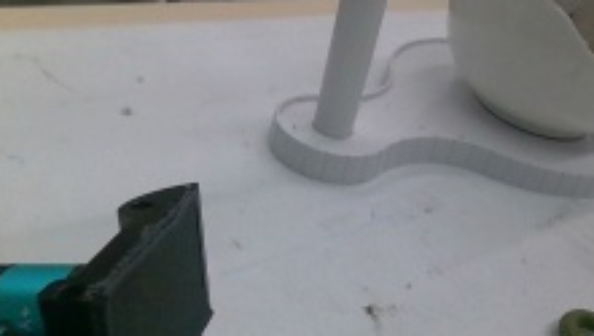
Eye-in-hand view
Query: In this image, which is closer: the spot at pixel (444, 33) or the spot at pixel (22, 307)?
Result: the spot at pixel (22, 307)
Query: Is it the spot at pixel (28, 283) or the spot at pixel (189, 168) that's closer to the camera?
Result: the spot at pixel (28, 283)
Query: distance the spot at pixel (189, 168) and the spot at pixel (444, 33)
(in m)
Result: ~0.300 m
Query: Give me the range from the camera to the spot at pixel (111, 92). (in m)
Result: ~0.303 m
Query: camera to the spot at pixel (342, 154) distance pls
(in m)
Result: ~0.270 m
